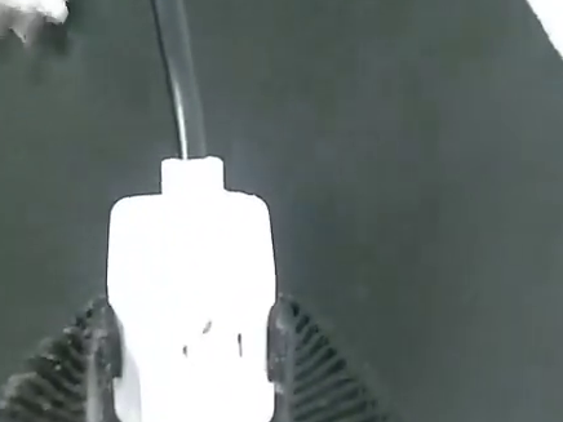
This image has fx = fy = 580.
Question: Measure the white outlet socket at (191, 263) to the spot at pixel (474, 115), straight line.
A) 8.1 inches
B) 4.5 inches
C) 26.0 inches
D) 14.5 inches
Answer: A

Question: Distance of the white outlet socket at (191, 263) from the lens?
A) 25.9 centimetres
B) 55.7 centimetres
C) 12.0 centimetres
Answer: C

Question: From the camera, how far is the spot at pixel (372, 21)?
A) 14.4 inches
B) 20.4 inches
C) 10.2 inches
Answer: C

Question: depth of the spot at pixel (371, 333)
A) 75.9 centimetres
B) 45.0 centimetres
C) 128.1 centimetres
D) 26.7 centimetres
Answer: D

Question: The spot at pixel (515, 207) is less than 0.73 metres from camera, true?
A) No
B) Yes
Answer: B

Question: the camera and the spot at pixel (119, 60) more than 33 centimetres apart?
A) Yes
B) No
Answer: B

